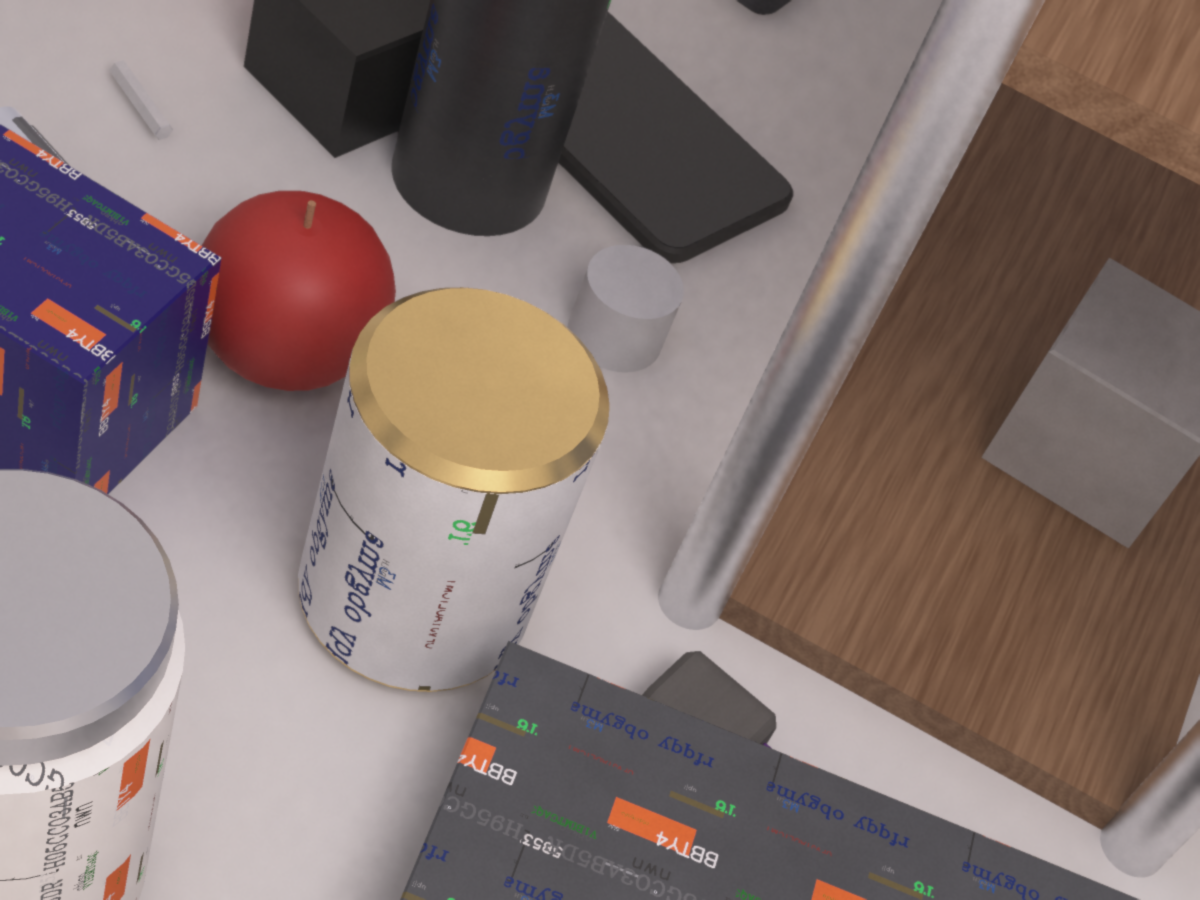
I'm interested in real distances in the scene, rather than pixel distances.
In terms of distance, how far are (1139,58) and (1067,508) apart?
259 mm

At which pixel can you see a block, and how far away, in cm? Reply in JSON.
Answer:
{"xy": [1110, 407], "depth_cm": 69.6}

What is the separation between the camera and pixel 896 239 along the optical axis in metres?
0.537

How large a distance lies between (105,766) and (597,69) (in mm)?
441

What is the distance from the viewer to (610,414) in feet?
2.378

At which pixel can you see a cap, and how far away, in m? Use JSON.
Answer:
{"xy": [626, 307], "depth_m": 0.718}

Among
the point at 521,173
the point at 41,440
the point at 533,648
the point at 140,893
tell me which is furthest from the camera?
the point at 521,173

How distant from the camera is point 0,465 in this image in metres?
0.632

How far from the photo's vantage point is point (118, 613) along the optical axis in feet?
1.530

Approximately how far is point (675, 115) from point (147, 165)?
8.29 inches

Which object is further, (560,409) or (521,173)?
(521,173)

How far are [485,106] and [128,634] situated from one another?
1.002ft

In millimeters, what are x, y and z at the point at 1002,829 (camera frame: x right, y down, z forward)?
(128, 121, 657)

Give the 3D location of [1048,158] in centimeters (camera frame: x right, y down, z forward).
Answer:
(18.6, -12.1, 85.8)

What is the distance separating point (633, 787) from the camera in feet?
1.914

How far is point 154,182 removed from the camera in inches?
29.09

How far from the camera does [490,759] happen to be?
0.577 m

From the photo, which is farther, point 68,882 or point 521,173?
point 521,173

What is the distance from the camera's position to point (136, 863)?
20.81 inches
